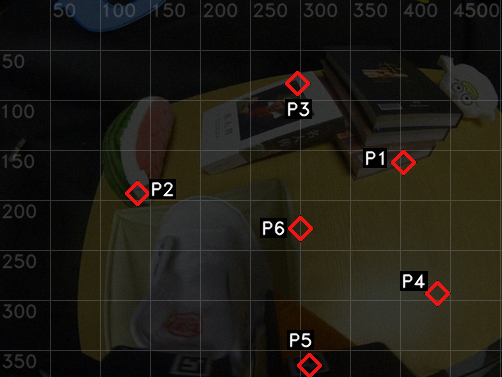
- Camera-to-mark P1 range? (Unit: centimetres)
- 33.9 cm.
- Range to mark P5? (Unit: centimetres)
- 5.4 cm.
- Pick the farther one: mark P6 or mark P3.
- Mark P3.
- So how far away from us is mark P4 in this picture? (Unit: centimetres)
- 22.3 cm.
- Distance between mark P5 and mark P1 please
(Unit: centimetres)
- 39.3 cm.
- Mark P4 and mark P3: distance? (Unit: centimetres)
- 49.2 cm.
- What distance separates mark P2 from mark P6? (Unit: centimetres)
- 32.0 cm.
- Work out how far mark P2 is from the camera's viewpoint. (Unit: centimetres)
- 43.0 cm.
